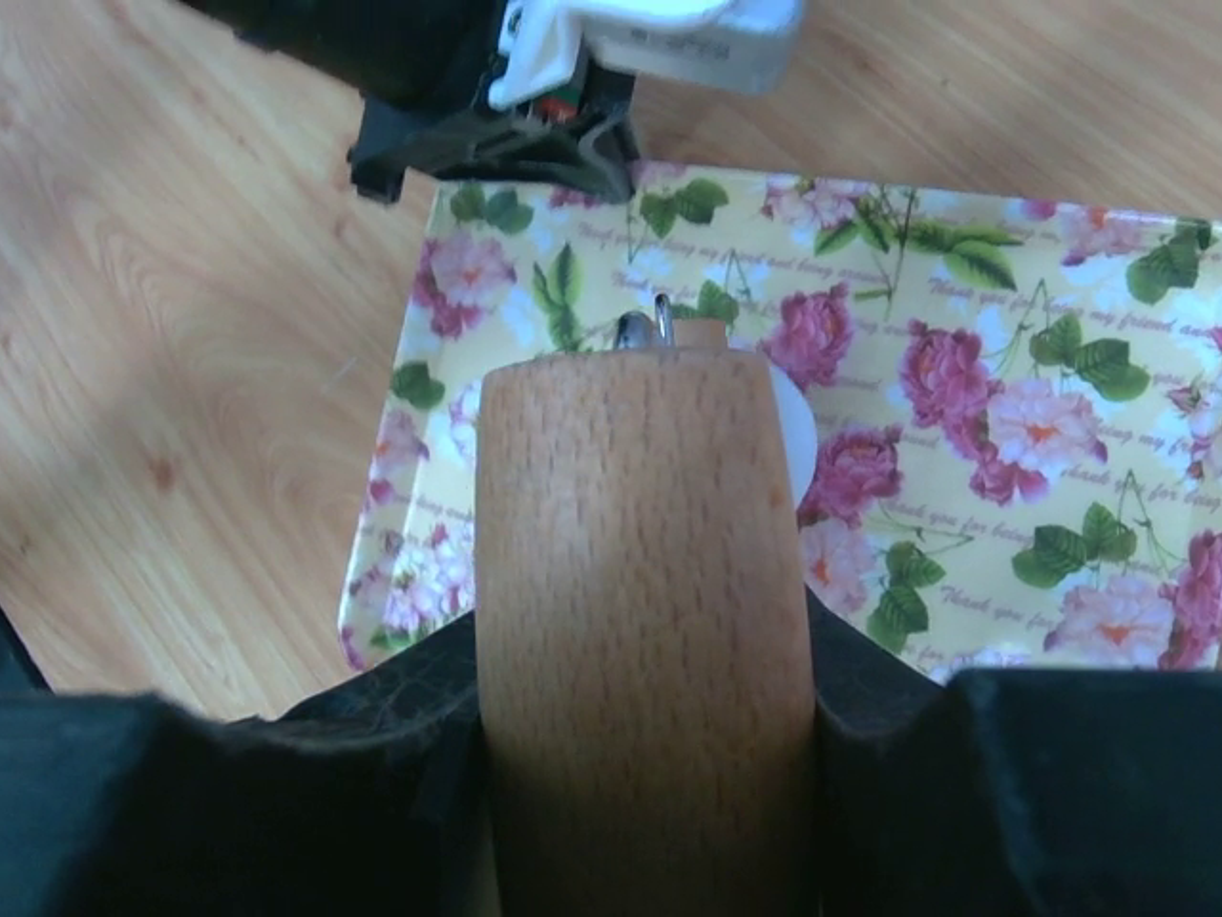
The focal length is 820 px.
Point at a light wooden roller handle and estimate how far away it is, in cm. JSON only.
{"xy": [646, 644], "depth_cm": 7.5}
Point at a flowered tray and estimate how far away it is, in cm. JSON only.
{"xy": [1022, 344], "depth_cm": 26.7}
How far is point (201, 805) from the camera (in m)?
0.037
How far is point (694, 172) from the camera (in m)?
0.294
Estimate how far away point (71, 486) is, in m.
0.393
